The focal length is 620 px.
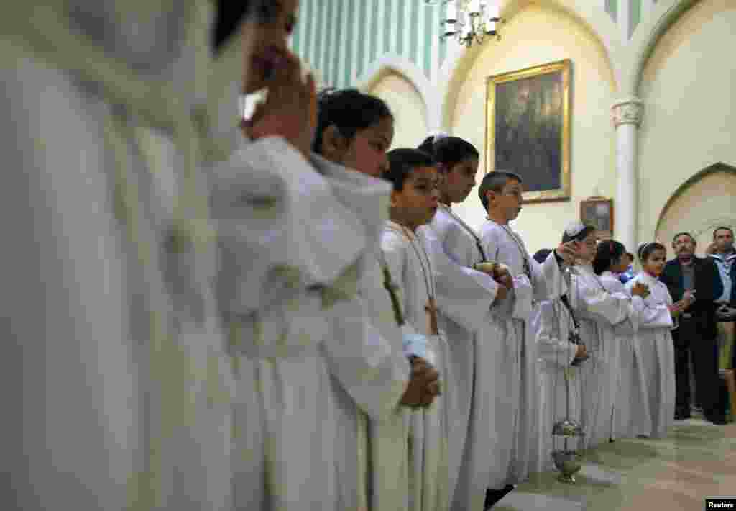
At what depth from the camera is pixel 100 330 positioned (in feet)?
2.02

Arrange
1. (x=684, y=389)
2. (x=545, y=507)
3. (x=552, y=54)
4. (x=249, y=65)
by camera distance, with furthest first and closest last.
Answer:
(x=552, y=54), (x=684, y=389), (x=545, y=507), (x=249, y=65)

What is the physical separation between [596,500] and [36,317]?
11.4 ft

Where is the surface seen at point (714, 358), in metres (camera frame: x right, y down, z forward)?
(3.97, 1.18, 7.09)

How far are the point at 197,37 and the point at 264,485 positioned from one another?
0.79 metres

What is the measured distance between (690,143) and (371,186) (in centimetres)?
923

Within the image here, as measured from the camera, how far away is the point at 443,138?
3.34m

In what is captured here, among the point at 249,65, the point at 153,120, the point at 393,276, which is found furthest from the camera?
the point at 393,276

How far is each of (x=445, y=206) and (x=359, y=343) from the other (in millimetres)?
2103

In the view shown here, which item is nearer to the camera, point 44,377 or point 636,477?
point 44,377

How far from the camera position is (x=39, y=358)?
1.93 feet

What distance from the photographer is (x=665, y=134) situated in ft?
30.0

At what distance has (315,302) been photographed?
3.65ft

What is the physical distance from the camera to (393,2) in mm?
12648

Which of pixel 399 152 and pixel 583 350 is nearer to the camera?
pixel 399 152

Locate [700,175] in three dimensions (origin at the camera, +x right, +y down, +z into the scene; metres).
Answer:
(4.77, -1.14, 8.89)

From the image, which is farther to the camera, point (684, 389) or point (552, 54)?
point (552, 54)

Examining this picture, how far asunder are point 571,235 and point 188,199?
4.87 metres

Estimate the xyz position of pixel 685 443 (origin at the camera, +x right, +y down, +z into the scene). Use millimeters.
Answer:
(2833, 1678, 5535)

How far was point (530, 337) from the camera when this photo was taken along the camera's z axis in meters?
3.94

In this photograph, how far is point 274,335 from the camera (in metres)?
1.07

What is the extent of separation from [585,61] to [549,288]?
7.19 metres

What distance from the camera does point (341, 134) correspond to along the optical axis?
69.3 inches
